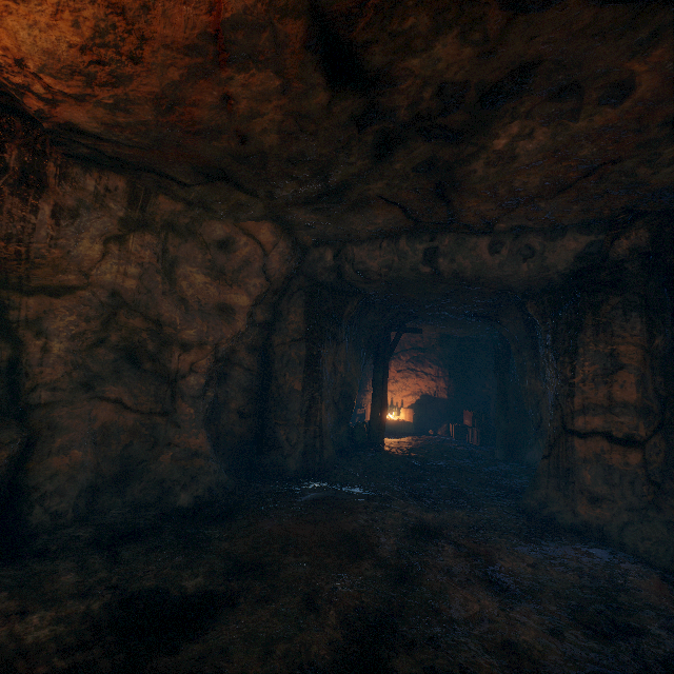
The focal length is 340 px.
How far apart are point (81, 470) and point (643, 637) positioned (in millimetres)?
6859

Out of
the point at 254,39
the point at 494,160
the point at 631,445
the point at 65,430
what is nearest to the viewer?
the point at 254,39

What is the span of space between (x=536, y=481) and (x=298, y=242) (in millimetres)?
6767

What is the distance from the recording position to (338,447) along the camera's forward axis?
10.8 meters

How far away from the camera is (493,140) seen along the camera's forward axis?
161 inches

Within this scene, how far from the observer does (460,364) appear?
51.1 ft

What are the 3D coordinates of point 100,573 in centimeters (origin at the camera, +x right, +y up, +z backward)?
(-245, -245, -349)

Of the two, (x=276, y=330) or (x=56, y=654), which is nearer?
(x=56, y=654)

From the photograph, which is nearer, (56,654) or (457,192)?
(56,654)

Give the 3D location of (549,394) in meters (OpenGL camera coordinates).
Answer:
(4.63, -1.25, -7.36)

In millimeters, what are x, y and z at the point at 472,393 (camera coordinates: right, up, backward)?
(6158, -2564, -15336)

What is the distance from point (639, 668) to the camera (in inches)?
113

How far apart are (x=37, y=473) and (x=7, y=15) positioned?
4.71 metres

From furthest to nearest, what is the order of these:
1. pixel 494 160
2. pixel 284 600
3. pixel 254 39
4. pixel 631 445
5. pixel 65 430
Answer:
pixel 631 445, pixel 65 430, pixel 494 160, pixel 284 600, pixel 254 39

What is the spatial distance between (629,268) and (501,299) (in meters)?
2.96

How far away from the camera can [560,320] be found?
667cm

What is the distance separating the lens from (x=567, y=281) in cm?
648

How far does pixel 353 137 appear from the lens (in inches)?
148

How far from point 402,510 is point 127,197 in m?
6.46

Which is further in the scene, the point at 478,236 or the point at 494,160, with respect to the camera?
the point at 478,236

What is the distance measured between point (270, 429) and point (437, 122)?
21.1ft

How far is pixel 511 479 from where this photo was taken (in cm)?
881

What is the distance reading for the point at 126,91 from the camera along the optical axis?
111 inches
